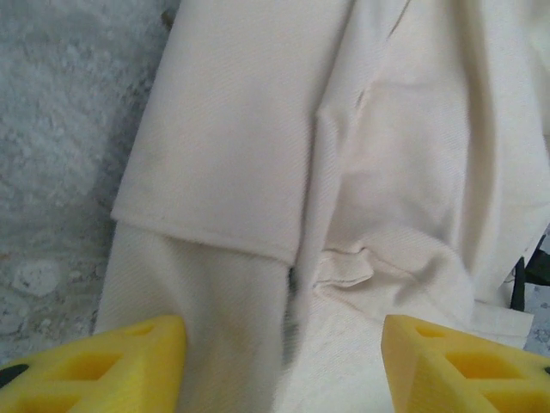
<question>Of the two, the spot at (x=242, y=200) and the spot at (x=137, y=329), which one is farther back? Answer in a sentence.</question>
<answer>The spot at (x=242, y=200) lies farther out.</answer>
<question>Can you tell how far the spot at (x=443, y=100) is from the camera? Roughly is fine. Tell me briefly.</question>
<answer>Depth: 15 centimetres.</answer>
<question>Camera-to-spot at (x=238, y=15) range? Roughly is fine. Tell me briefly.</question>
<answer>Estimated at 10 centimetres.</answer>
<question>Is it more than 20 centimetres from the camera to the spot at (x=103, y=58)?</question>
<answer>no</answer>
